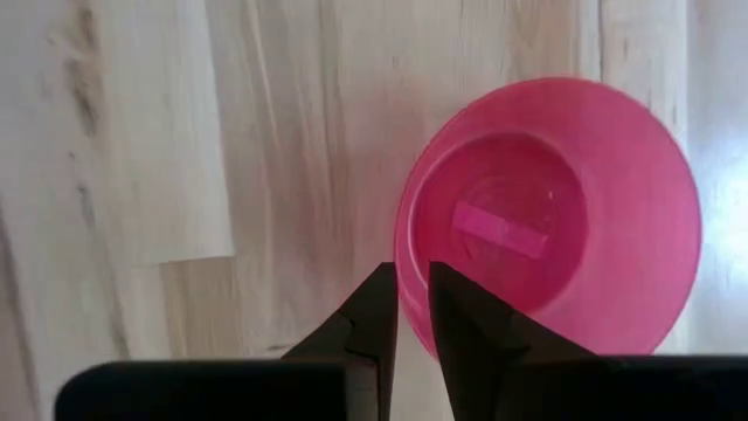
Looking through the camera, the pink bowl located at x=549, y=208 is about 170 mm away.
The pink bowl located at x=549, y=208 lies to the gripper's right.
